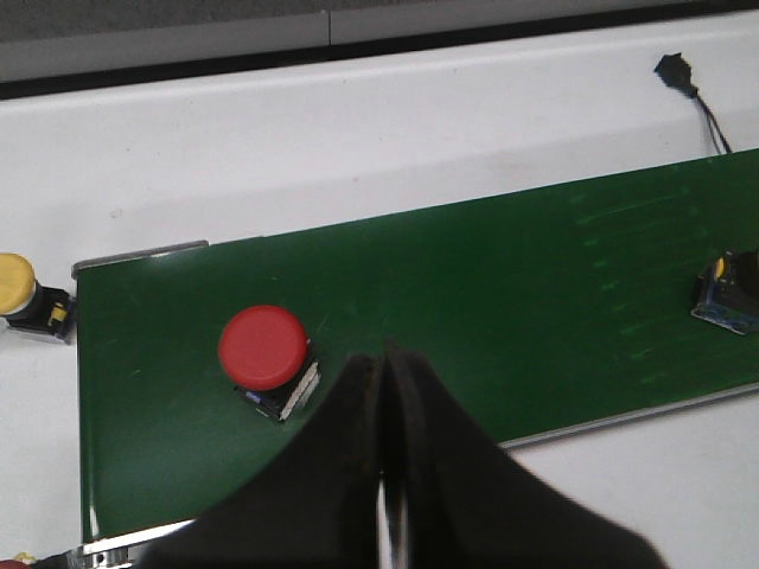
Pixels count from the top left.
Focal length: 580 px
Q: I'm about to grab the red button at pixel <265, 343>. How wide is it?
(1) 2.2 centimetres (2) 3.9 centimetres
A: (2)
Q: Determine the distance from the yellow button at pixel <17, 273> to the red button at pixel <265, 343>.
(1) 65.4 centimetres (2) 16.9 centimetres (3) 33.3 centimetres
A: (2)
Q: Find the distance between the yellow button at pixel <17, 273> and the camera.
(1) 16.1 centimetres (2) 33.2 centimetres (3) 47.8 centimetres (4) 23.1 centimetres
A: (2)
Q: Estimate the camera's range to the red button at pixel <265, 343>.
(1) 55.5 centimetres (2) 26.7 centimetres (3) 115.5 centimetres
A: (2)
